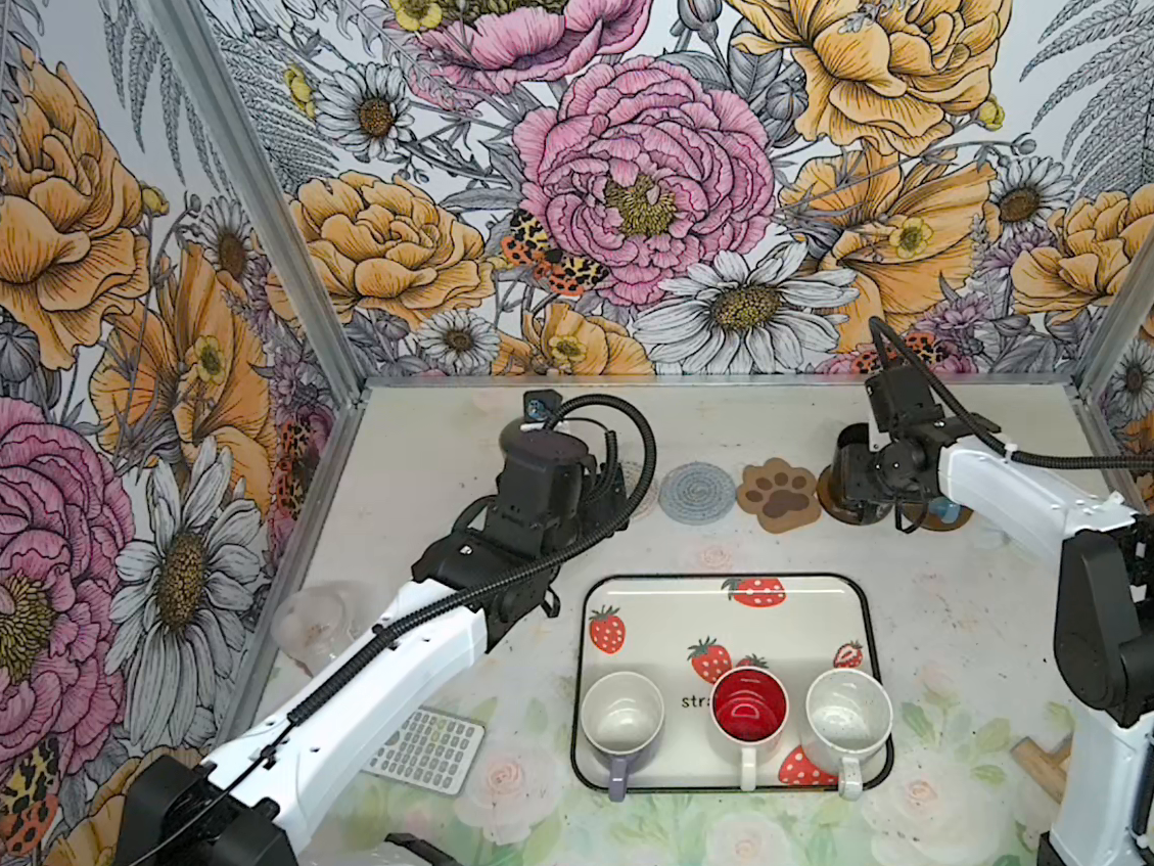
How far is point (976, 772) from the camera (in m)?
0.854
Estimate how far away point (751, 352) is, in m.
1.257
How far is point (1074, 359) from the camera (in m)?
1.276
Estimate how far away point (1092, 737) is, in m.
0.593
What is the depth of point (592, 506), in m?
0.735
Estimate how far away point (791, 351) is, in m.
1.257
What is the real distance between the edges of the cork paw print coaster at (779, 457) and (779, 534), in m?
0.120
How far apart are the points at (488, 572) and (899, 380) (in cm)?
46.2
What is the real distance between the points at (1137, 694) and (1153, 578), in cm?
9.5
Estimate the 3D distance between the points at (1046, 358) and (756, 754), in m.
0.842
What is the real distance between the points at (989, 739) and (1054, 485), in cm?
39.4
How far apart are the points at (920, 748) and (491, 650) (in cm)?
53.2
